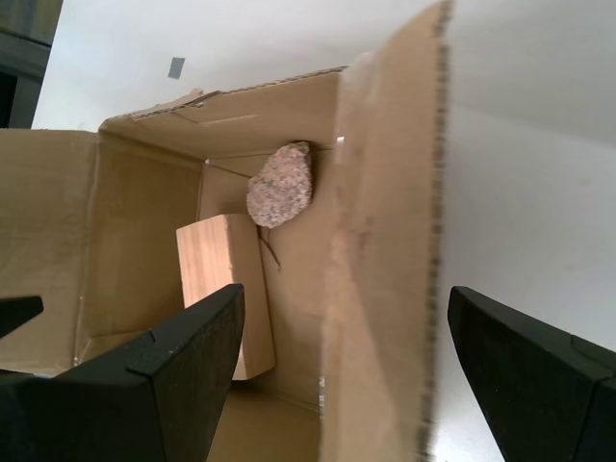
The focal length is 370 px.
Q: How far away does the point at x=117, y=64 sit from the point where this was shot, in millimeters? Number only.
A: 479
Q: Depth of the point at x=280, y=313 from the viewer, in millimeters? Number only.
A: 290
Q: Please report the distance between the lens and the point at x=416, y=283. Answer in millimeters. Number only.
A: 80
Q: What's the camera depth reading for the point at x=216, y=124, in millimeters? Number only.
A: 251
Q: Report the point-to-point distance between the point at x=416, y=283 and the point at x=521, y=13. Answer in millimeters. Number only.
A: 211
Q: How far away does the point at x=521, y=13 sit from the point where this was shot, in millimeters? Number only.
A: 211
